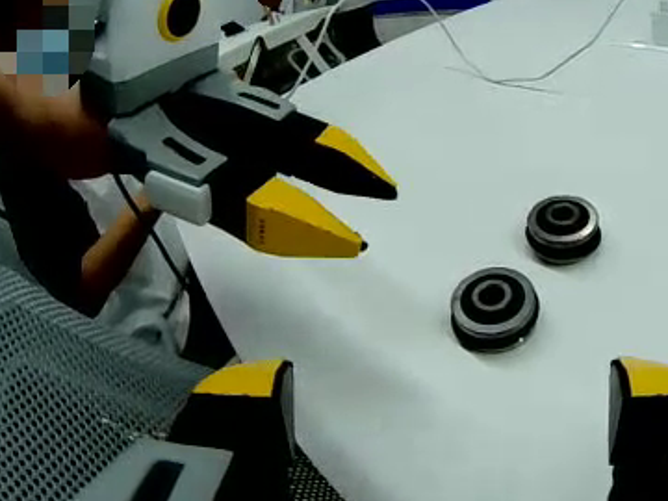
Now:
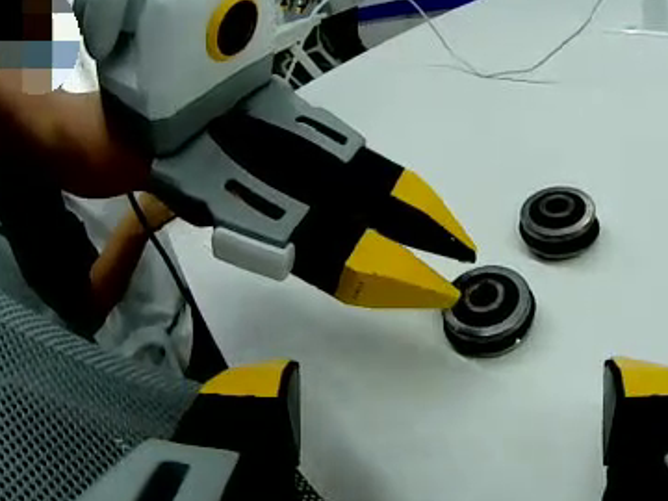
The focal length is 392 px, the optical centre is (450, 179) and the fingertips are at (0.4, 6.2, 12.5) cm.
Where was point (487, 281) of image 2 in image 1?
[494, 281]
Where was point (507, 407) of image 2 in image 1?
[511, 403]
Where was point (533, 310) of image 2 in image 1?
[537, 311]
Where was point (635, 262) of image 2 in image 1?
[636, 268]
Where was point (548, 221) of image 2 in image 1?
[553, 228]
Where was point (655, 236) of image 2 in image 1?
[655, 246]
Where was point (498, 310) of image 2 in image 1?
[504, 310]
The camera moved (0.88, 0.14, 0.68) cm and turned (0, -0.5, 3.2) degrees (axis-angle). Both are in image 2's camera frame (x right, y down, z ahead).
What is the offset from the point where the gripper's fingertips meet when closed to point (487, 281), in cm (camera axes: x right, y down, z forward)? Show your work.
Same point in image 1: (494, 281)
Lens distortion: too large to triangulate
Depth by eye: about 17.8 cm
Right of the camera = (x - centre x) * depth / focal length = (487 - 450) * 17.8 / 392 = 1.7 cm
Down from the camera = (y - centre y) * depth / focal length = (281 - 179) * 17.8 / 392 = 4.6 cm
From the fingertips = (right, down, depth) - fingertips = (1.7, 4.6, 17.8) - (0.4, 6.2, 12.5) = (1.3, -1.6, 5.3) cm
Between the fingers? no
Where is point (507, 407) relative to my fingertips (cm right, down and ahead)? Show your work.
Same point in image 1: (511, 403)
Lens distortion: too large to triangulate
Depth by eye: about 14.2 cm
Right of the camera: about 2.4 cm
Down from the camera: about 9.4 cm
From the fingertips = (right, down, depth) - fingertips = (2.4, 9.4, 14.2) - (0.4, 6.2, 12.5) = (2.0, 3.2, 1.7) cm
Between the fingers? no
